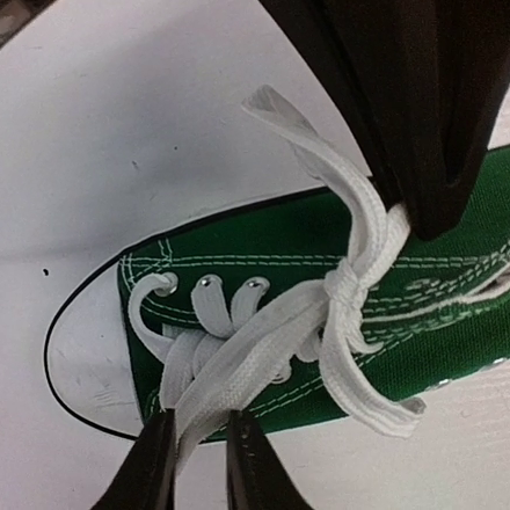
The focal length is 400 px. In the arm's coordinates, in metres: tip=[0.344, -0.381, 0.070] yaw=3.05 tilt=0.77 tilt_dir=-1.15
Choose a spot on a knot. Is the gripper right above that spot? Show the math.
Knot: pixel (343, 286)
Spot straight below the gripper: (207, 424)
Offset right in the image ≈ 0.036 m
Offset up in the image ≈ 0.035 m
Image right, in the arm's axes = (cos(yaw), sin(yaw)) = (cos(3.05), sin(3.05)) = (-0.996, 0.091)
Image up, in the arm's axes = (-sin(yaw), cos(yaw)) = (-0.091, -0.996)
Move = offset right × image right + offset up × image up = 0.036 × (-0.996, 0.091) + 0.035 × (-0.091, -0.996) = (-0.039, -0.032) m
Goal = tip + move = (0.344, -0.381) + (-0.039, -0.032) = (0.305, -0.413) m
Distance to move = √((-0.039)² + (-0.032)²) = 0.050 m
Lined up (within 0.02 m)? 0.050 ≥ 0.02, so no
